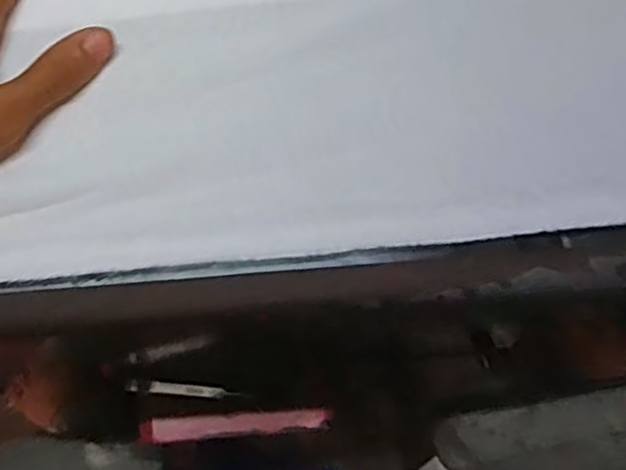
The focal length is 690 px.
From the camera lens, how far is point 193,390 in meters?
0.521

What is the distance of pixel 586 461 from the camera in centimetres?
55.4

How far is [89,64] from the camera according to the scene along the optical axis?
0.280 metres

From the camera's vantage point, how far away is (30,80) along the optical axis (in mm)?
266
